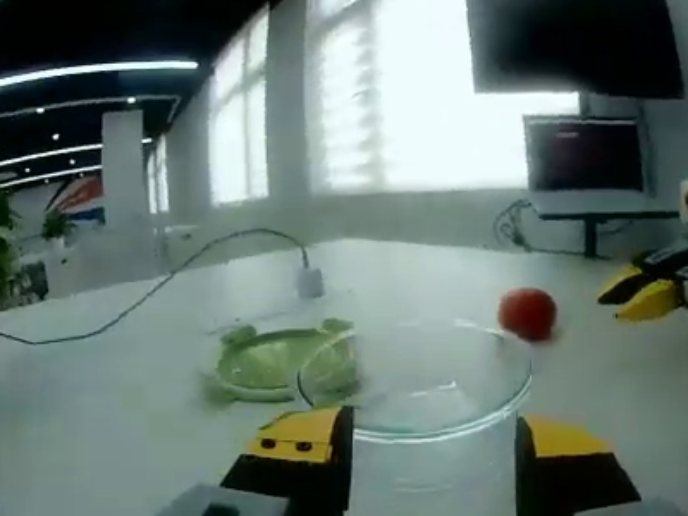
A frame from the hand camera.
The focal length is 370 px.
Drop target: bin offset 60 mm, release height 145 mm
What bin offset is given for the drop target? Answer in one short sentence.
The bin offset is 60 mm.
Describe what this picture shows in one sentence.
A gripper with yellow-and-black fingers is at a clear glass container on a white table, with a green dish-like object and a round red object nearby, in a room with bright windows and dark screens.
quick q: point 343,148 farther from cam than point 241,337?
Yes.
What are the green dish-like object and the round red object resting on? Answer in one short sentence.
They are both resting on a white table.
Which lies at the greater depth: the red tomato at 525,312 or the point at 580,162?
Farther: the point at 580,162
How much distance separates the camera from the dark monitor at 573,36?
It's about 0.707 meters away.
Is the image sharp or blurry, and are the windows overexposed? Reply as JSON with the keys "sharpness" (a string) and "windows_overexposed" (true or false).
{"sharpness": "blurry", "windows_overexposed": true}
